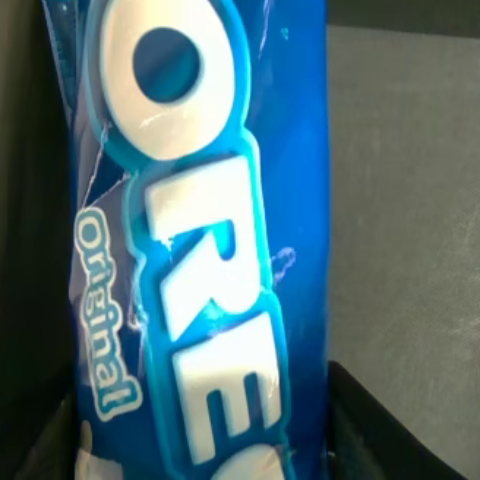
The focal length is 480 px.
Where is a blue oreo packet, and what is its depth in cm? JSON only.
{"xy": [186, 32], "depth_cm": 6.7}
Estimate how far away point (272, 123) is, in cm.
7.0
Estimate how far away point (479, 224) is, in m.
0.153
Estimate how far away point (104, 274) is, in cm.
7.0
